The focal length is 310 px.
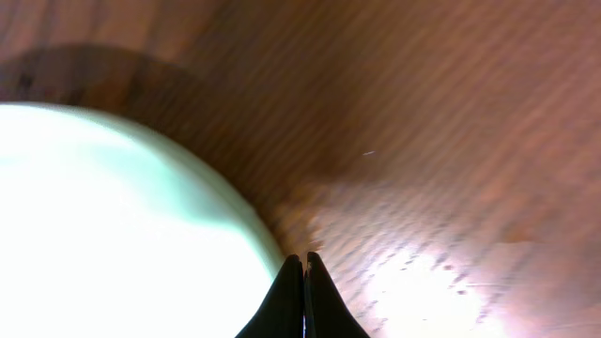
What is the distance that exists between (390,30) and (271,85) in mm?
45

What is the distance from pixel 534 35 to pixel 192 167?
12.7 cm

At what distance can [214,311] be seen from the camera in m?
0.127

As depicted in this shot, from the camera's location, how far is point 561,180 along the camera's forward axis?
10.7cm

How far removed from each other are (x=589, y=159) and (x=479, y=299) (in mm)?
64

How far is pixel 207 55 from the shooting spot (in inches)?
4.49

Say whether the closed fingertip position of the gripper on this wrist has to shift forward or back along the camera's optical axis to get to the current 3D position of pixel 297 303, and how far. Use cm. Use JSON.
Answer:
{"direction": "back", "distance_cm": 2.8}

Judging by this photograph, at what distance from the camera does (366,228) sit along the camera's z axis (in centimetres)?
11.8

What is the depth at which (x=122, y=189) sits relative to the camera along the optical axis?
12.1 cm

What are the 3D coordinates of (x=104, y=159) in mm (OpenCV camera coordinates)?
(-76, -3, 119)

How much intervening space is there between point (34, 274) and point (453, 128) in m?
0.188

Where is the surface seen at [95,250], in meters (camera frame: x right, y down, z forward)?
(-0.087, 0.036, 0.130)

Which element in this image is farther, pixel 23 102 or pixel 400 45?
pixel 23 102

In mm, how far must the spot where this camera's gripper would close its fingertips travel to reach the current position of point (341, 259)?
32

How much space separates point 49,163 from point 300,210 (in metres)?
0.103

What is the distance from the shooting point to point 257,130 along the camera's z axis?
116 millimetres

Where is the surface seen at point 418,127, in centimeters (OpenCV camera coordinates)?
(4.3, -1.4, 10.9)

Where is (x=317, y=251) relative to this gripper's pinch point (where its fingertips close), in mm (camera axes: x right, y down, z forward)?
(8, -2, 27)

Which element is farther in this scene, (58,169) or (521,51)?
(58,169)

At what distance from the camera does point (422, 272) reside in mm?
119

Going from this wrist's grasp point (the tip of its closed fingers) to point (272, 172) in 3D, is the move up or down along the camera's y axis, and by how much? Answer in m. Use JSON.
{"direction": "up", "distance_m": 0.033}

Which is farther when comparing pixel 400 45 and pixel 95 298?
pixel 95 298

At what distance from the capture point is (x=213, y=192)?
4.59 inches

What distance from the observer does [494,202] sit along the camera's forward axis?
0.364 ft

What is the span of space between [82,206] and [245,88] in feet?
0.277
